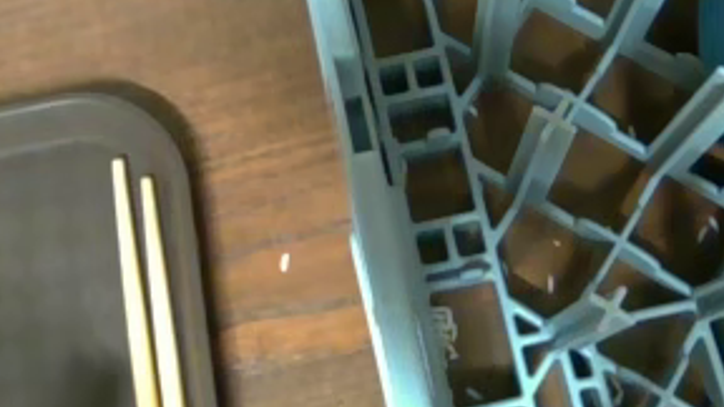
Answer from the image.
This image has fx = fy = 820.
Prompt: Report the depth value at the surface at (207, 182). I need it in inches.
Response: Its depth is about 12.8 in.

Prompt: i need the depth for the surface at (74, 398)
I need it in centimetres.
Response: 30.5 cm from the camera.

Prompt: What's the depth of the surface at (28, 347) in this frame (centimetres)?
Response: I'd estimate 31.1 cm.

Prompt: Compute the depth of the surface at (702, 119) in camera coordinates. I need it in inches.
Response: About 9.6 in.

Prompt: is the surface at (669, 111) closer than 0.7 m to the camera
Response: yep

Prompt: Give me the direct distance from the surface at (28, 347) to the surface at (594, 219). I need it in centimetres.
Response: Roughly 21.9 cm in a straight line.

